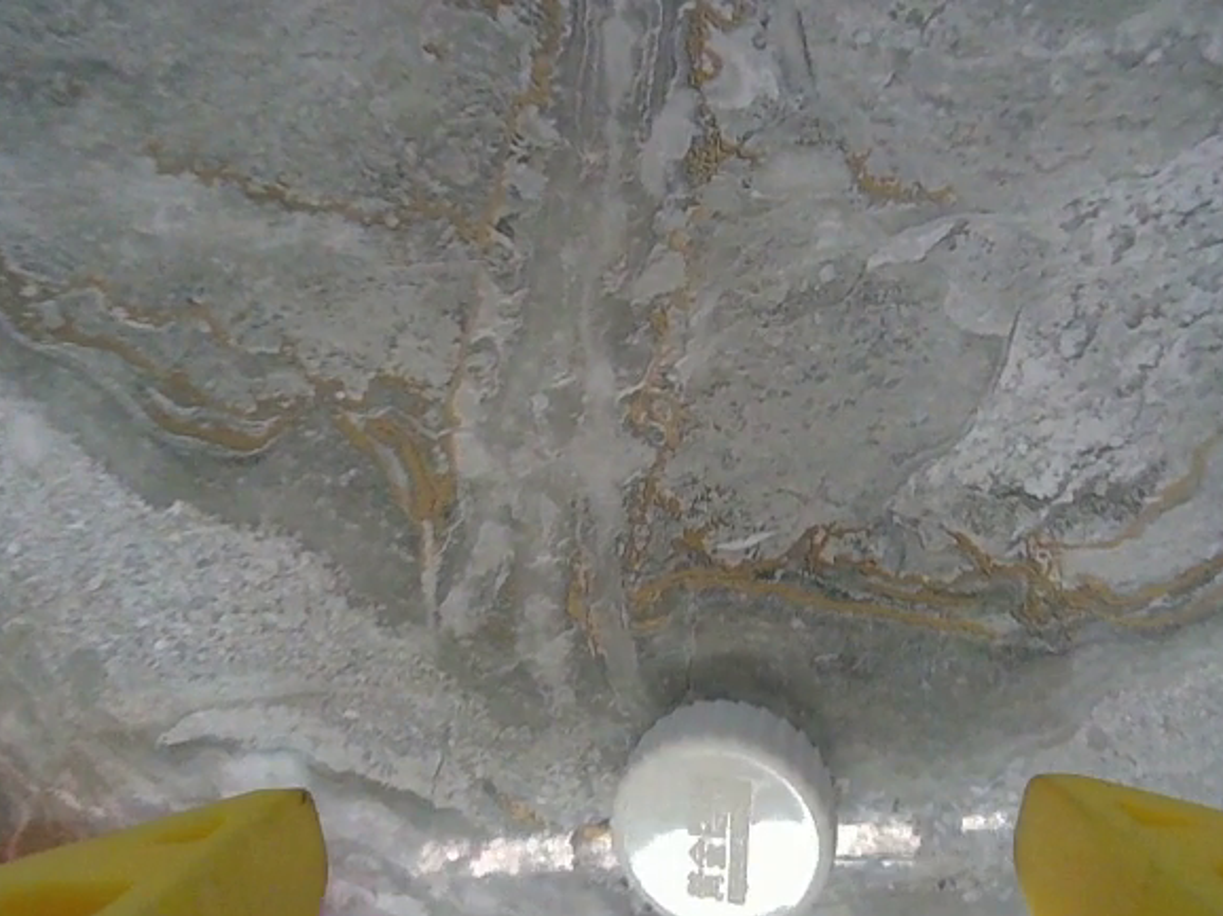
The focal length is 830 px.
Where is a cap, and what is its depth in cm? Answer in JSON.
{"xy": [722, 819], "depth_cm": 14.8}
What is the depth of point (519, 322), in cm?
15.4
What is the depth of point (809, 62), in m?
0.135
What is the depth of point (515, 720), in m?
0.170
